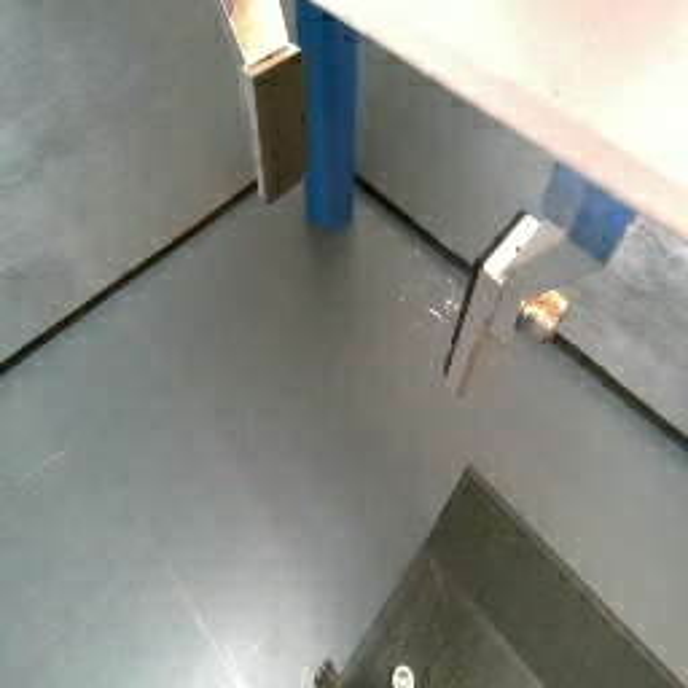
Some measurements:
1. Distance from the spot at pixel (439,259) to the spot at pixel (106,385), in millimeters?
approximately 249 mm
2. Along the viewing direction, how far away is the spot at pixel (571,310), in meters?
approximately 0.279 m
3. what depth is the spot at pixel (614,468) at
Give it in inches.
approximately 9.8 in
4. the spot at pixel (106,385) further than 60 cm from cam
no
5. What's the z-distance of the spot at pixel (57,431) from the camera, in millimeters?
approximately 260 mm
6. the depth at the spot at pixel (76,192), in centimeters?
approximately 29.3 cm
